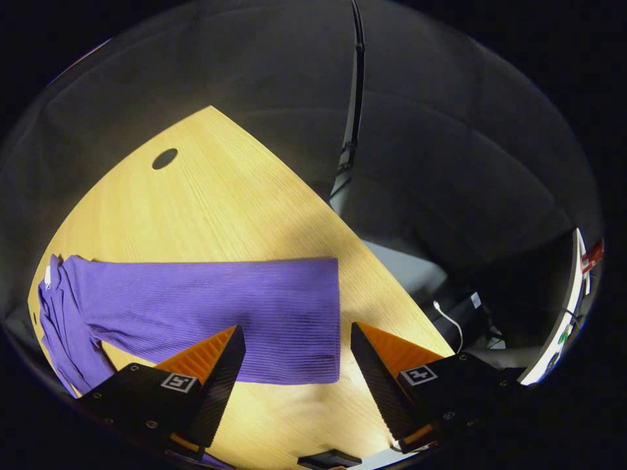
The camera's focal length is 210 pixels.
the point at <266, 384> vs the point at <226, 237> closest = The point at <266, 384>.
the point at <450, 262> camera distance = 78.0 centimeters.
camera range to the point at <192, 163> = 26.1 centimeters.
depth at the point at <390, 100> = 38.9 centimeters.
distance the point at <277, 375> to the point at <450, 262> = 90.9 centimeters.
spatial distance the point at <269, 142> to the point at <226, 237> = 42.7 centimeters.
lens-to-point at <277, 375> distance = 13.8 centimeters.
